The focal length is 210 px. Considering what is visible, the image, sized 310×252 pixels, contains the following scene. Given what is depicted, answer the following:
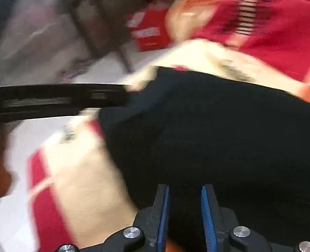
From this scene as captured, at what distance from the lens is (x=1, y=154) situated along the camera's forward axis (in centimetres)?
13.7

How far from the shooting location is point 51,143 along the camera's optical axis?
0.953ft

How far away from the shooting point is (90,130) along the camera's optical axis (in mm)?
267

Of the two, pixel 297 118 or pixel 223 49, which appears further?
pixel 223 49

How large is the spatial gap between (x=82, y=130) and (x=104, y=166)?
0.286 feet

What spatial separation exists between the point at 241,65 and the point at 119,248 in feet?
0.779

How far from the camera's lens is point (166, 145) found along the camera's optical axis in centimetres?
16.7

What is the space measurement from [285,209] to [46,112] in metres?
0.152

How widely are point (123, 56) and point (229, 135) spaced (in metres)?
1.439

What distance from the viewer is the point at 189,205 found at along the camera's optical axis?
0.136m

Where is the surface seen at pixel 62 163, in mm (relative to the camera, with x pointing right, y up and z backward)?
(-115, -45, -245)

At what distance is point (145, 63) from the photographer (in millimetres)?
1560

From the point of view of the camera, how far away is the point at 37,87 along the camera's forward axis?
10.2cm

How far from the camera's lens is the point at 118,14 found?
201.8 cm

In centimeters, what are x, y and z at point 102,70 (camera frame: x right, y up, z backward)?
(-47.0, 48.8, -182.4)

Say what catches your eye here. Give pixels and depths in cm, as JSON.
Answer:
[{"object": "pants", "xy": [267, 151], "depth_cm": 12.7}]

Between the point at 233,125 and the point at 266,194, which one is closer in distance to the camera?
the point at 266,194

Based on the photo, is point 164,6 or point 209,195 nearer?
point 209,195
